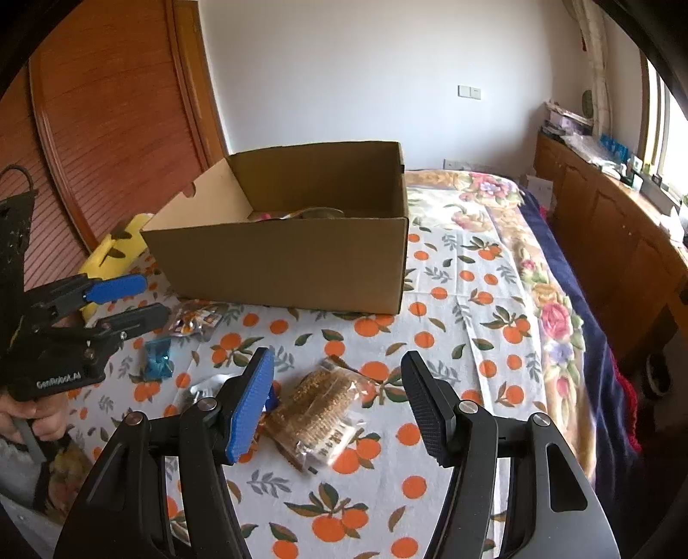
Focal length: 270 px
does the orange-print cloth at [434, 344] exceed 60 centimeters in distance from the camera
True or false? False
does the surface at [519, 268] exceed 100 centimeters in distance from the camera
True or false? False
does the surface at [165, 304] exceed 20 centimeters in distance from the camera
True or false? True
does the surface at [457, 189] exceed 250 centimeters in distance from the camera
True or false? False
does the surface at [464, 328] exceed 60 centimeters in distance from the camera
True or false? False
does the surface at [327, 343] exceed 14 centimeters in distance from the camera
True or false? True
